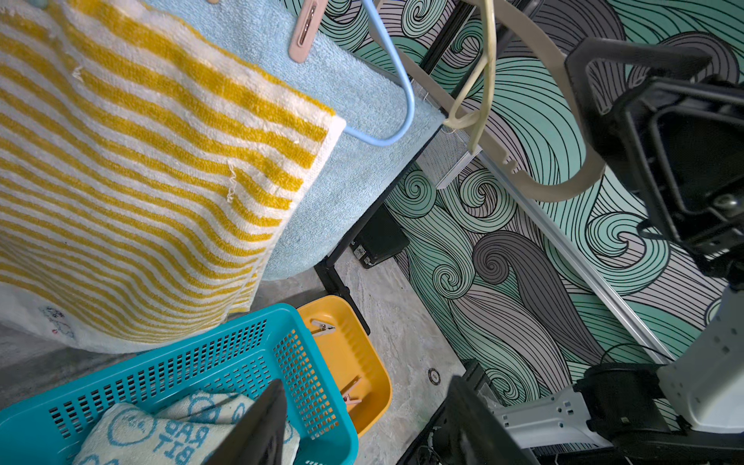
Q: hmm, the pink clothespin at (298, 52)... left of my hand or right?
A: left
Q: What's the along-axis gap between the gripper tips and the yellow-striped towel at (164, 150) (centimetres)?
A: roughly 9.3 centimetres
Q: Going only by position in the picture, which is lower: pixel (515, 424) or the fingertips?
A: pixel (515, 424)
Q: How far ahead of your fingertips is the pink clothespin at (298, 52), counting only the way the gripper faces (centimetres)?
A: roughly 14.6 centimetres
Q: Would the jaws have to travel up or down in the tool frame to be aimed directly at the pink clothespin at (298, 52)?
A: up
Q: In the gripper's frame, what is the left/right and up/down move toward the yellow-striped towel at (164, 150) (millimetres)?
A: 117 millimetres to the left; 62 millimetres up
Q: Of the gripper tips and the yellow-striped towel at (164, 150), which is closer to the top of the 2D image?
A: the yellow-striped towel at (164, 150)
